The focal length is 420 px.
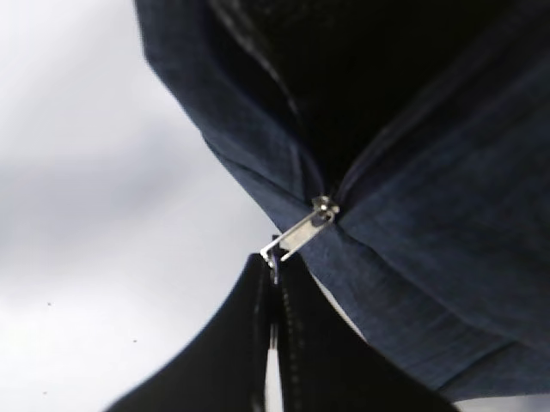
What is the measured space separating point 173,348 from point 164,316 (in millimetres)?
17

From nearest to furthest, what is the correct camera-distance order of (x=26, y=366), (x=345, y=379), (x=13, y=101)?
(x=345, y=379) → (x=26, y=366) → (x=13, y=101)

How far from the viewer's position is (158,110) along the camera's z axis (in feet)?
0.846

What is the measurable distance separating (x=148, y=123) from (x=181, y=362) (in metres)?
0.209

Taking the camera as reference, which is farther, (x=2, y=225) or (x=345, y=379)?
(x=2, y=225)

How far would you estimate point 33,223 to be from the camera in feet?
0.791

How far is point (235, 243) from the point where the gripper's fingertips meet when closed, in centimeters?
9.8

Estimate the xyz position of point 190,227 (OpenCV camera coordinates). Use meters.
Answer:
(-0.046, 0.020, 0.224)

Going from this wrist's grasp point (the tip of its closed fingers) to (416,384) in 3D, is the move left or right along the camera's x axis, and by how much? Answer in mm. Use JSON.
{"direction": "right", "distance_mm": 21}

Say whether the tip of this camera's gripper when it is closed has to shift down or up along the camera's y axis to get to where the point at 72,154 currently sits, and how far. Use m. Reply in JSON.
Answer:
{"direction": "up", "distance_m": 0.047}

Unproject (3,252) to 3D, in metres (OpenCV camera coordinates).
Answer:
(-0.151, 0.035, 0.235)

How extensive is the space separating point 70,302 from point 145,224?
2.08 inches

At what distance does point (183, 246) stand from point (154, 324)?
0.040m

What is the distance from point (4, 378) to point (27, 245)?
68 millimetres

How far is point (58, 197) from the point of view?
9.68 inches

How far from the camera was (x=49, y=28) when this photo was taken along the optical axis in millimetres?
309

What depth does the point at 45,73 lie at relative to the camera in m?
0.289

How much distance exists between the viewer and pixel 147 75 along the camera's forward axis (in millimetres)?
270

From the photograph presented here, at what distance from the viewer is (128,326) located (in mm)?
207

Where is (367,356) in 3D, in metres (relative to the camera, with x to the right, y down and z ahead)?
(0.015, 0.027, 0.070)

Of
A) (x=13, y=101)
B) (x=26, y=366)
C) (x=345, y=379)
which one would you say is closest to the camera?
(x=345, y=379)

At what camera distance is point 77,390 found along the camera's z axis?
199 millimetres

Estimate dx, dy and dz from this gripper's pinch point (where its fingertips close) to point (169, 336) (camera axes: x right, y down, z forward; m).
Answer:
(-0.050, 0.045, 0.083)

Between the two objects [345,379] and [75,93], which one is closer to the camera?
[345,379]

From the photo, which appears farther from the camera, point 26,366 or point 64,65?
point 64,65

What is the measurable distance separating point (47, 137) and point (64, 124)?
1.3 centimetres

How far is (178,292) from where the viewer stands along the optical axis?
211mm
